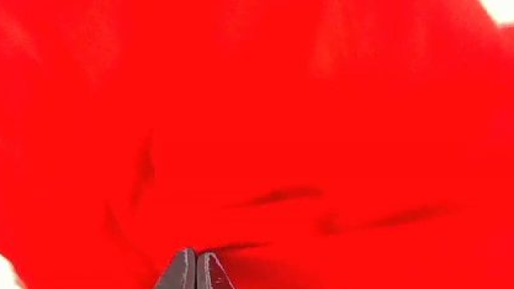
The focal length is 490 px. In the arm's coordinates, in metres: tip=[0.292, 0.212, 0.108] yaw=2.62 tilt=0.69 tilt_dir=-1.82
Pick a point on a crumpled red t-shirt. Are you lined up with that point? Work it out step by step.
Crumpled red t-shirt: pixel (265, 111)
Going straight down, the gripper lands at: (234, 209)
Error right in the image ≈ 0.012 m
Error up in the image ≈ 0.043 m
Image right, in the arm's axes = (cos(yaw), sin(yaw)) = (cos(2.62), sin(2.62)) = (-0.867, 0.498)
Image up, in the arm's axes = (-sin(yaw), cos(yaw)) = (-0.498, -0.867)
Move = error right × image right + error up × image up = 0.012 × (-0.867, 0.498) + 0.043 × (-0.498, -0.867) = (-0.032, -0.031) m
New position = tip + move = (0.292, 0.212) + (-0.032, -0.031) = (0.260, 0.181) m
Distance to move = √((-0.032)² + (-0.031)²) = 0.045 m
Lined up (within 0.02 m)? 0.045 ≥ 0.02, so no
